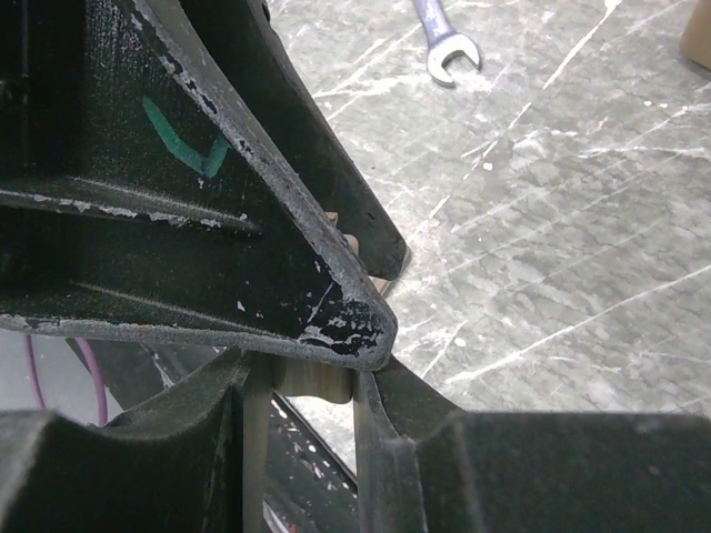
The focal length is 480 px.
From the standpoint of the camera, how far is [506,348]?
1.203 feet

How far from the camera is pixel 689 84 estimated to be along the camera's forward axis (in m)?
0.363

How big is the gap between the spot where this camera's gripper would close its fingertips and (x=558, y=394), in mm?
267

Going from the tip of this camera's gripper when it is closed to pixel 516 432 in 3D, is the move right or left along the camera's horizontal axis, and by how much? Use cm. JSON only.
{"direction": "right", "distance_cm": 2.4}

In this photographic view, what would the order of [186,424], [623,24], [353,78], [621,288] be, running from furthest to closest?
[353,78]
[623,24]
[621,288]
[186,424]

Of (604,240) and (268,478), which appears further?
(268,478)

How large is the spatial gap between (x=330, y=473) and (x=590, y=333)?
22.5cm

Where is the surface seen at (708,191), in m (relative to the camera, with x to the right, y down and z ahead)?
(0.247, -0.053, 0.347)

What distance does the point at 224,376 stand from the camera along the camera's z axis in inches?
3.64

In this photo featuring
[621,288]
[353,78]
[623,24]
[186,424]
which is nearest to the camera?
[186,424]

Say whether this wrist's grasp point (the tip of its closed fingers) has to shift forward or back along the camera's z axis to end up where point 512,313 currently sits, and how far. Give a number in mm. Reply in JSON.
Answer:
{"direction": "forward", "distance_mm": 221}

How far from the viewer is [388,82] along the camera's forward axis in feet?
1.420

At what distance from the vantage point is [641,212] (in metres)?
0.357

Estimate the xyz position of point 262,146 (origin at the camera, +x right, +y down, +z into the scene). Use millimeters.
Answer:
(-16, -20, 81)

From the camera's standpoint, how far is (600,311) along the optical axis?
0.353m

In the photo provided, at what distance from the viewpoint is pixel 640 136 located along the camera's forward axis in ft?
1.201

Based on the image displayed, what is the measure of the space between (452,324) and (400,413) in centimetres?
31.3

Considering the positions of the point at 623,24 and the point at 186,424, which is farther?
the point at 623,24

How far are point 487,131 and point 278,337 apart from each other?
352 mm

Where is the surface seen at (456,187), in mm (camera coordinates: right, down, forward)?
(82, -65, 399)

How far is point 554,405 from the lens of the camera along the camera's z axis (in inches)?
13.80

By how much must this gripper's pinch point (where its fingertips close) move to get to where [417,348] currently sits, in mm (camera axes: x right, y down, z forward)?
(61, 47, 236)

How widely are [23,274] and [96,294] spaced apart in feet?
0.048

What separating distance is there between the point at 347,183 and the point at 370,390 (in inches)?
2.67

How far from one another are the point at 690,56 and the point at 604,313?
19.6cm

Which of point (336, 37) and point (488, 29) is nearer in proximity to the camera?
point (488, 29)

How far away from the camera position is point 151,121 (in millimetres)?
83
